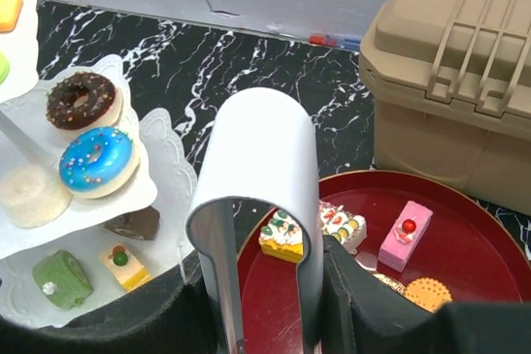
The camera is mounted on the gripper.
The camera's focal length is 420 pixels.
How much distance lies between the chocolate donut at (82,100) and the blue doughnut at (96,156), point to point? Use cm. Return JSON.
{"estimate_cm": 7.9}
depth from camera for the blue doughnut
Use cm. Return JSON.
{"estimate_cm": 35.5}
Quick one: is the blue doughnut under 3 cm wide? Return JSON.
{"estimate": false}
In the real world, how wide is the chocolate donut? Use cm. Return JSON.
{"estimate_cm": 6.6}
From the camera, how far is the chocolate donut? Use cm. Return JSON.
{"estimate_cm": 39.7}
